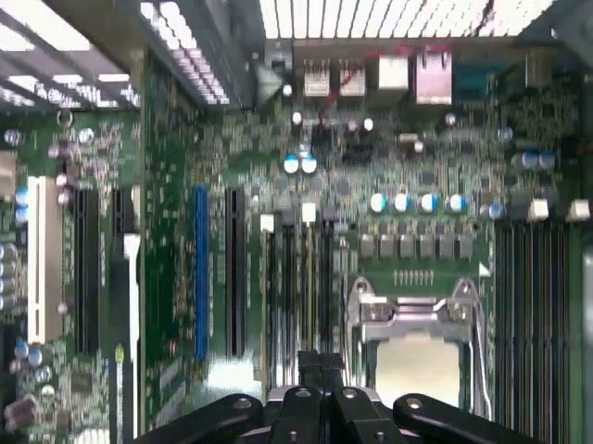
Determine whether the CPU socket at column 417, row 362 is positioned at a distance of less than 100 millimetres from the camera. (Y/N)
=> N.
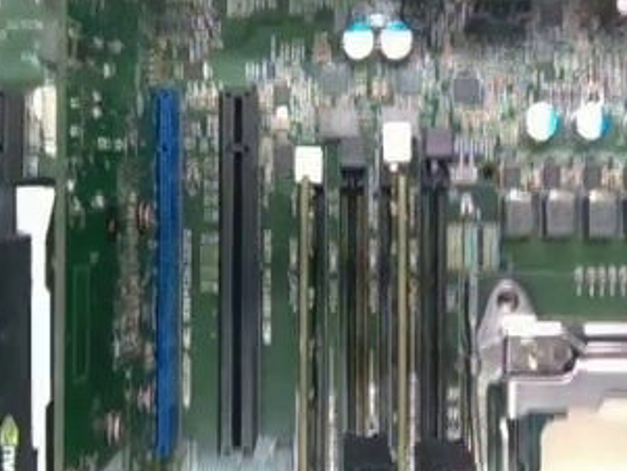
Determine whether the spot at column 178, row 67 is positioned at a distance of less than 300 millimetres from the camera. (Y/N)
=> Y.
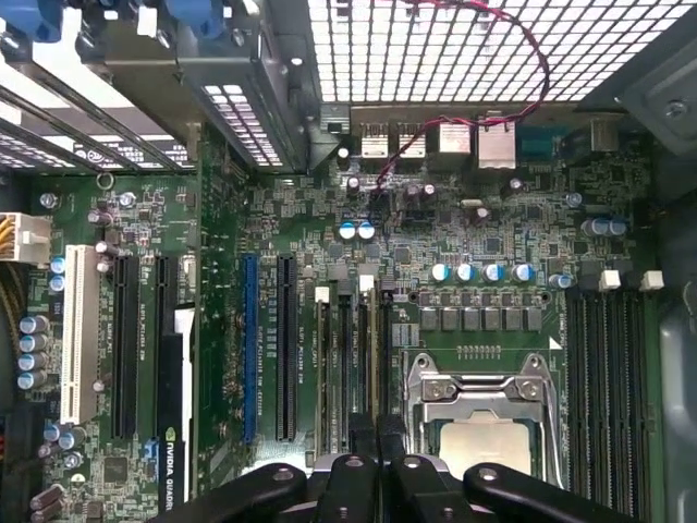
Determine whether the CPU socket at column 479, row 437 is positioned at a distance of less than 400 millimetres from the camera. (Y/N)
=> Y.
